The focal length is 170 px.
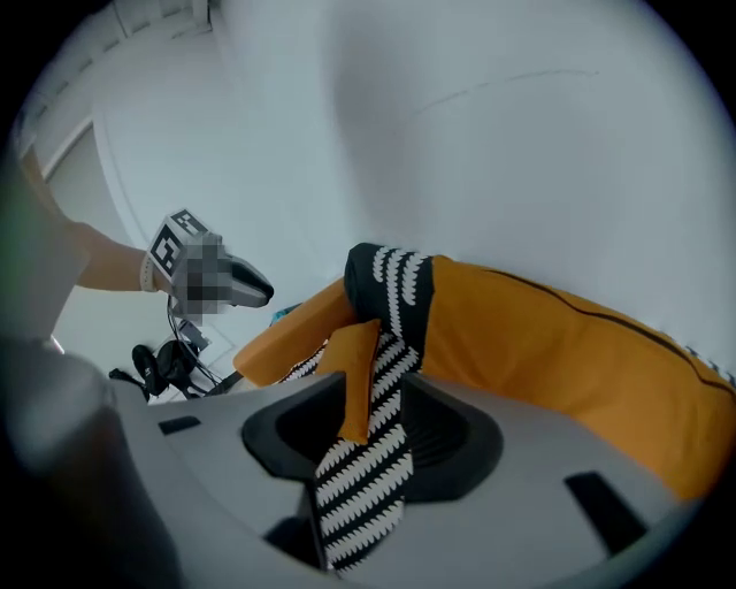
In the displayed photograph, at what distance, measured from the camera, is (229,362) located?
1.041 meters

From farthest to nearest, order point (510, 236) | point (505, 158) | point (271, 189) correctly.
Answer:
point (271, 189) > point (510, 236) > point (505, 158)

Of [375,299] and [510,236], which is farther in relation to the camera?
[375,299]

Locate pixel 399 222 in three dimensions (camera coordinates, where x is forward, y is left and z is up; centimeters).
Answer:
(41.5, -6.5, 17.0)

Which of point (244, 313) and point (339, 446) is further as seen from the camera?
point (244, 313)

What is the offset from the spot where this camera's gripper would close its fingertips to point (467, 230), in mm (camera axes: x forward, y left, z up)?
(179, -178, 162)

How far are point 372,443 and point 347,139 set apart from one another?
73.2 cm

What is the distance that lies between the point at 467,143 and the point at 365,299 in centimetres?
55.8

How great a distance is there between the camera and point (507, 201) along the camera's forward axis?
0.656ft

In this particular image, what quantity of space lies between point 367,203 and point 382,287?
0.248 m

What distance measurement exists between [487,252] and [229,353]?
5.125 ft

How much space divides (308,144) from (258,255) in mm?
769

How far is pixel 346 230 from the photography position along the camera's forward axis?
65.9 cm

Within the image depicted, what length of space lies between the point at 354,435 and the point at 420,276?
38.4cm

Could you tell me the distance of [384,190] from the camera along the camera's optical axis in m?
0.385

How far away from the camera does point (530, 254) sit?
8.35 inches

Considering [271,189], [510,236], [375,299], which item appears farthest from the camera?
[271,189]

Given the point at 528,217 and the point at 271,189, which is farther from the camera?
the point at 271,189

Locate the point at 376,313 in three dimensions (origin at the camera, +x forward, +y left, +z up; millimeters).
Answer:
(625, -12, -82)

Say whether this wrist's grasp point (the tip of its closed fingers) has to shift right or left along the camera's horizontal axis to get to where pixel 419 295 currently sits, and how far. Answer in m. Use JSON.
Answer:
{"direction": "right", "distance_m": 0.114}

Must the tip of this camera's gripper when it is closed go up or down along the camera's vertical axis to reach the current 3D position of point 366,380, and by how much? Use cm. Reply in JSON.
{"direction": "down", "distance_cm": 17.6}

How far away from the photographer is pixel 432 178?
27.5 centimetres

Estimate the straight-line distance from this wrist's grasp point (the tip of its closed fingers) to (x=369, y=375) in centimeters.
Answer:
36.9

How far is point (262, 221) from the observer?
930mm

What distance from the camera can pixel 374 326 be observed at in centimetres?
59.1

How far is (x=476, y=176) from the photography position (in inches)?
8.43

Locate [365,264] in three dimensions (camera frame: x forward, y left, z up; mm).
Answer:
(559, 26, 87)
